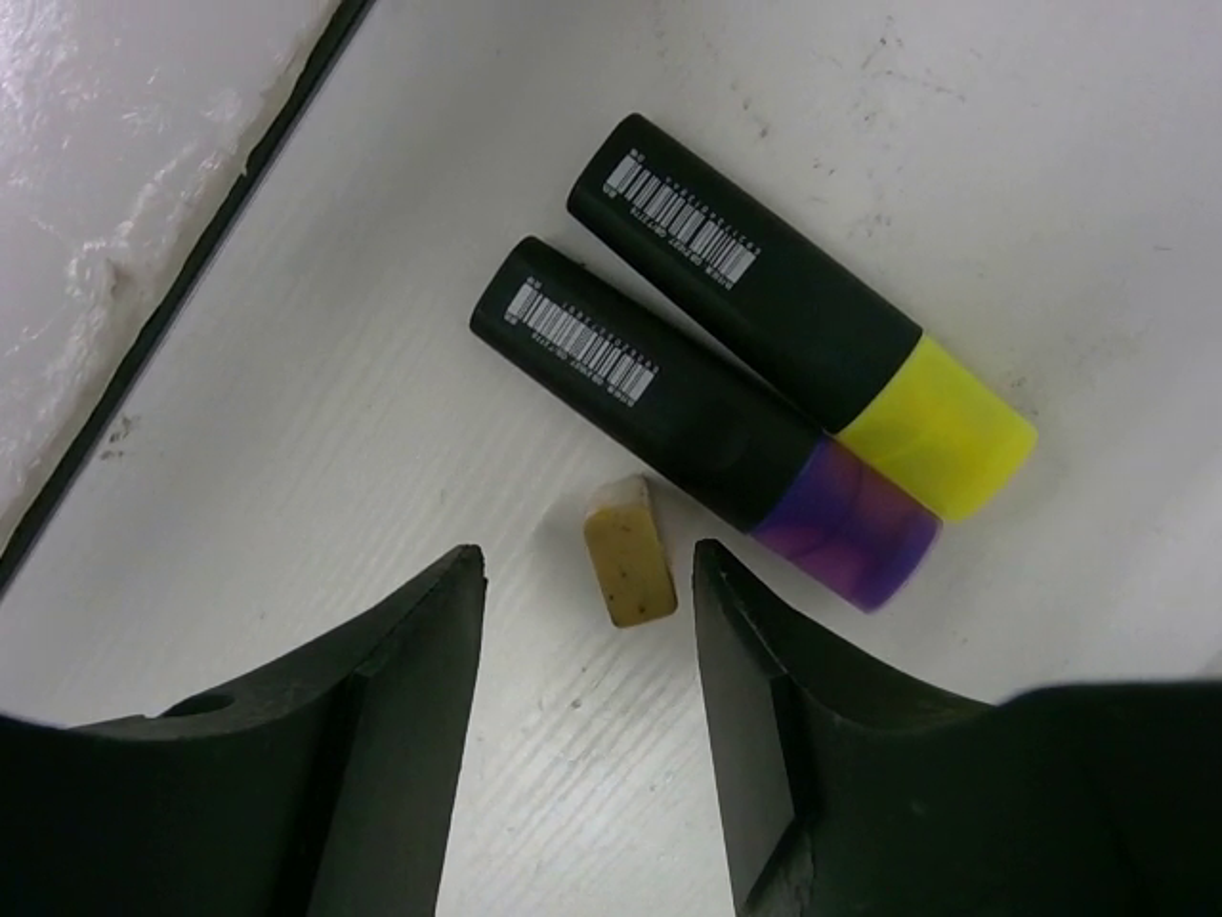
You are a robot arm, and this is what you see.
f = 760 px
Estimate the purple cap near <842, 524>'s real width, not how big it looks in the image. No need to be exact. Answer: 3cm
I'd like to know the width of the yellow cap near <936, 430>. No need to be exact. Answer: 3cm
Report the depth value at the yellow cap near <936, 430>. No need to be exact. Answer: 15cm
